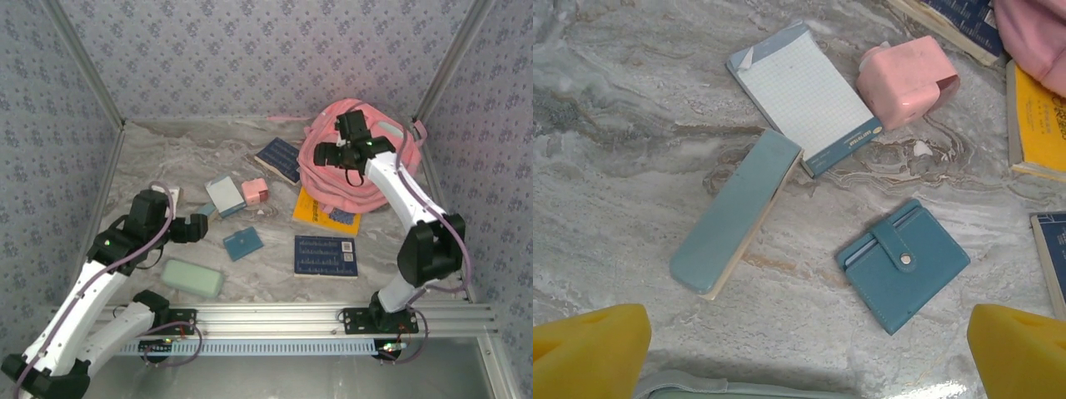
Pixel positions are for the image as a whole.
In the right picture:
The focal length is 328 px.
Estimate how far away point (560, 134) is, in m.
0.286
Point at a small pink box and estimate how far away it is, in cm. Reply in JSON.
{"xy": [905, 79], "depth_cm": 30.1}
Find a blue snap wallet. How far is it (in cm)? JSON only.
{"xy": [904, 262], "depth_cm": 29.2}
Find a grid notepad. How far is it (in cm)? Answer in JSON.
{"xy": [803, 95], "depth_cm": 32.4}
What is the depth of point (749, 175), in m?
0.248
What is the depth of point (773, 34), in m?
0.353
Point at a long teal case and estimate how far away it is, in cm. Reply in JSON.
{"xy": [737, 212], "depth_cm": 23.6}
